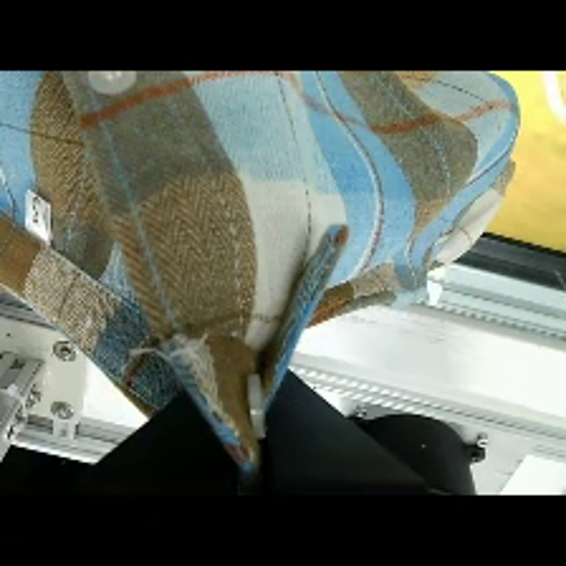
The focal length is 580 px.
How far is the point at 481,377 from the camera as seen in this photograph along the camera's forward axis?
1.497 ft

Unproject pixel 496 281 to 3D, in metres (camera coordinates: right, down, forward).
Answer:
(0.179, -0.023, 0.413)

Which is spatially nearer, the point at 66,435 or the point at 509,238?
the point at 509,238

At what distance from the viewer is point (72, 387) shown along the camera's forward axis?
51.1 centimetres

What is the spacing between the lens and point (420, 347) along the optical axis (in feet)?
1.472

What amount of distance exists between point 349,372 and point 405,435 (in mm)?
65

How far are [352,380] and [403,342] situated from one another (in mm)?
52

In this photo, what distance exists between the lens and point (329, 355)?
0.462 m

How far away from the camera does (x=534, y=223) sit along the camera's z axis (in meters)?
0.386

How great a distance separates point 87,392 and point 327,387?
211 mm

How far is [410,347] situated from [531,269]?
102 millimetres

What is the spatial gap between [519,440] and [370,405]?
0.420 ft

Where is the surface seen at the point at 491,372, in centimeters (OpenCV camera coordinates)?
(19.2, 4.6, 45.3)

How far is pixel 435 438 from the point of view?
1.501 ft

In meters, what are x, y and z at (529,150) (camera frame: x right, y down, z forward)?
(0.175, -0.100, 0.358)

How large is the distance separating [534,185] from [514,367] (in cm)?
14.7

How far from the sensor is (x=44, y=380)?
50.6 cm

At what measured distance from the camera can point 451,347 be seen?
1.462 feet

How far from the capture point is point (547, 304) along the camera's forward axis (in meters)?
0.417
